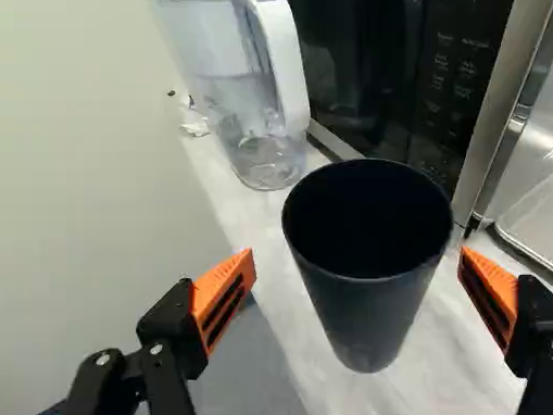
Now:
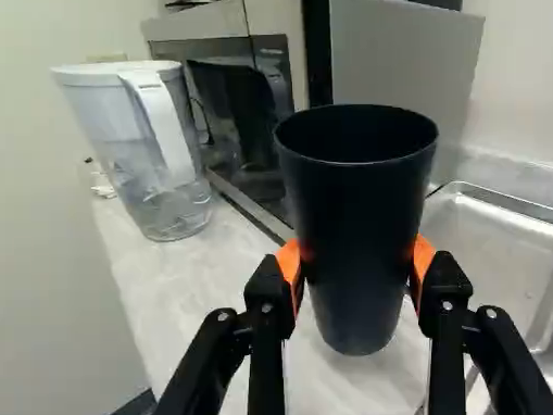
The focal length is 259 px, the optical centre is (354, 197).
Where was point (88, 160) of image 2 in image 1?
[171, 93]
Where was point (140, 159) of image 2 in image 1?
[245, 98]
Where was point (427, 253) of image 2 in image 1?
moved
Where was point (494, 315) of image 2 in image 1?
on the gripper
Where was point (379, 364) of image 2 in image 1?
hidden
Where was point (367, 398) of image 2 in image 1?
hidden
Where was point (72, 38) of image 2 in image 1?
out of view
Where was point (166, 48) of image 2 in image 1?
out of view
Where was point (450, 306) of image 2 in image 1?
on the gripper
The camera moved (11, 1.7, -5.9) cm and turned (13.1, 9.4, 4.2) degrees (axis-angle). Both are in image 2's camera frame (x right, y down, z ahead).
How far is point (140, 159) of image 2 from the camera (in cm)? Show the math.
Match in image 1: (245, 98)
Lens distortion: small
Corrected for the turn = (245, 98) rotated by (-13.1, -9.4, -4.2) degrees = (194, 166)
Disparity in x = 194 - 140 = 54 px
Pixels from centre = 194 - 354 = -160 px
Depth = (focal length × move right - pixels from centre × move ahead) / disparity = (259 × 11 - (-160) × (-5.9)) / 54 = (2849 - 944) / 54 = 1905 / 54 = 35.3 cm
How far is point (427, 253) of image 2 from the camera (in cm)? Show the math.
Match in image 1: it moved, so can't triangulate
Depth ≈ 15.1 cm
